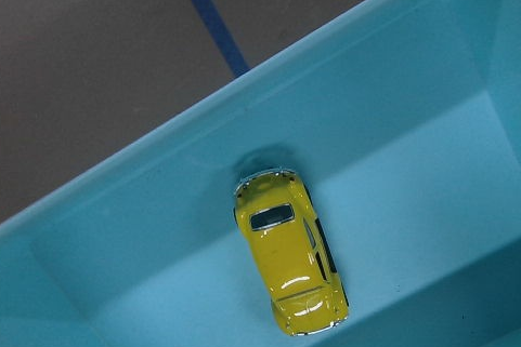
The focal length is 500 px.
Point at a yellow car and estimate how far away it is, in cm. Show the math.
Pixel: (276, 216)
Opposite edges: (259, 172), (319, 331)
Size in pixels = sqrt((319 - 259)^2 + (331 - 172)^2) = 170 px
Actual size: about 10.2 cm
Distance from the camera = focal length * actual size / size in pixels = 500 * 10.2 / 170 = 30.0 cm
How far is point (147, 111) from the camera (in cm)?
29.7
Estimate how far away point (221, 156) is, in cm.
30.1
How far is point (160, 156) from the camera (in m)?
0.301
